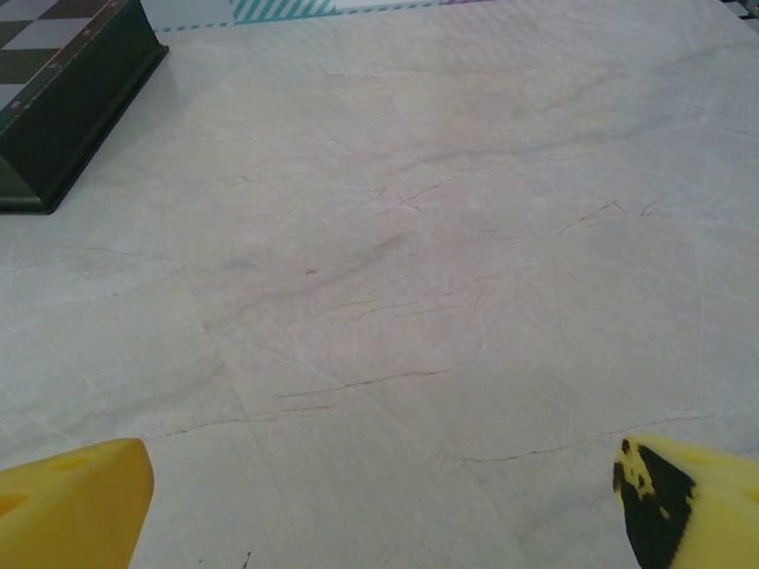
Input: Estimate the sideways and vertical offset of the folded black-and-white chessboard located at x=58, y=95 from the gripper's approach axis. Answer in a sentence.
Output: It's 0.174 m to the left and 0.055 m up in the gripper's frame.
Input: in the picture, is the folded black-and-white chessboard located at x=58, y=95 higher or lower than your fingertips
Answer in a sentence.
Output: The folded black-and-white chessboard located at x=58, y=95 is higher in the picture.
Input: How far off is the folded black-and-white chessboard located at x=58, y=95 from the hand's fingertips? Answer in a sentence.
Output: It's 0.273 m.
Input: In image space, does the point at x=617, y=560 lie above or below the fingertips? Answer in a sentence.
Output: In the image, the point at x=617, y=560 is below the fingertips.
